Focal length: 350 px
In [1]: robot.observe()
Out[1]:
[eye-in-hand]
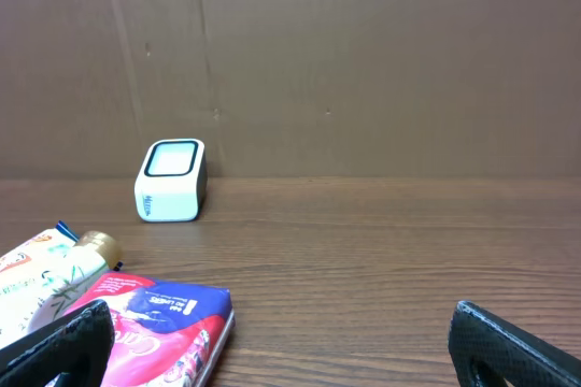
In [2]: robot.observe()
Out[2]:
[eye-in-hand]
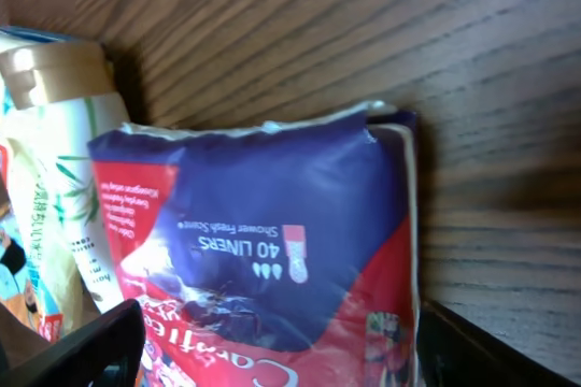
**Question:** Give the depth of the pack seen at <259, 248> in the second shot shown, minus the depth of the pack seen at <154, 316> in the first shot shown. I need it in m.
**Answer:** -0.166

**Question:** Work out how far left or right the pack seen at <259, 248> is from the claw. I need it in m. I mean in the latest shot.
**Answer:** left: 0.005

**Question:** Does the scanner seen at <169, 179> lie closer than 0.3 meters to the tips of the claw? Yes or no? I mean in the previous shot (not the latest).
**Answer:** no

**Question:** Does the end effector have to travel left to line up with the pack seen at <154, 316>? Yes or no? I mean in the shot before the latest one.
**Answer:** yes

